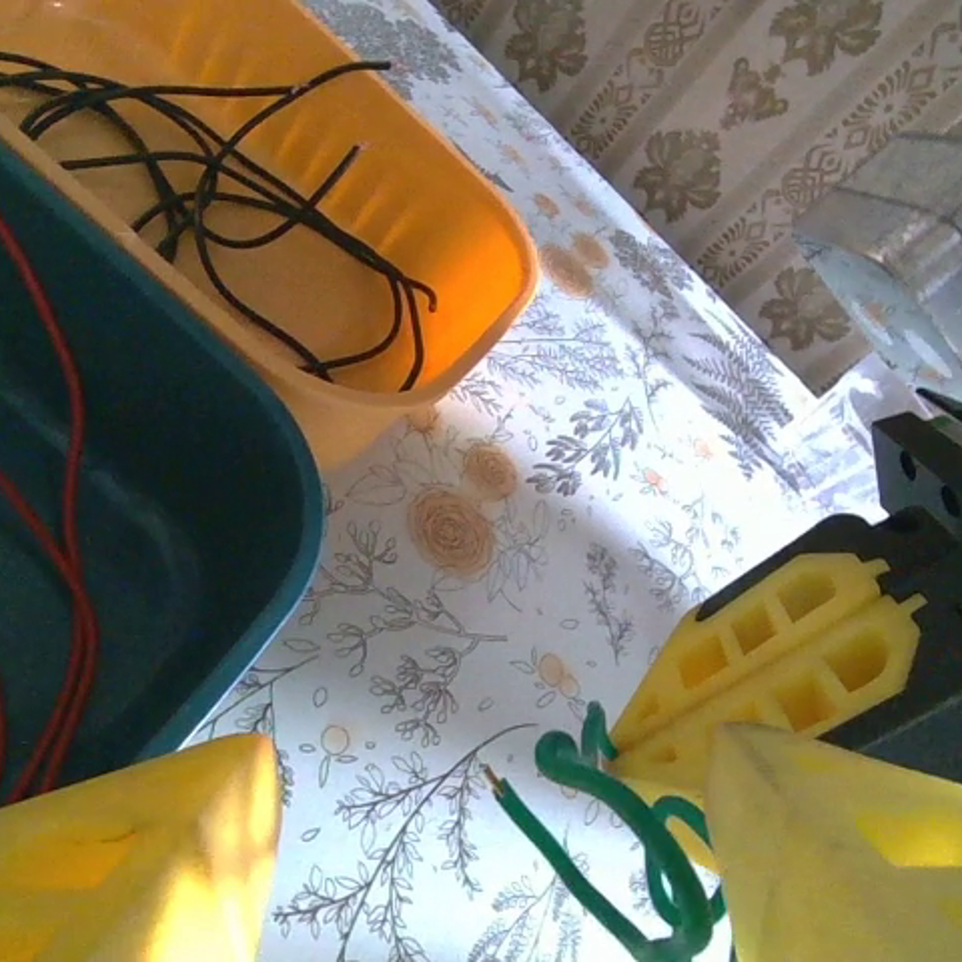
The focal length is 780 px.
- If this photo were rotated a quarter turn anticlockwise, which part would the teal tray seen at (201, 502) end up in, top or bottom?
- bottom
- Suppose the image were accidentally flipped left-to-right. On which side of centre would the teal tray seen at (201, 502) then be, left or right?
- right
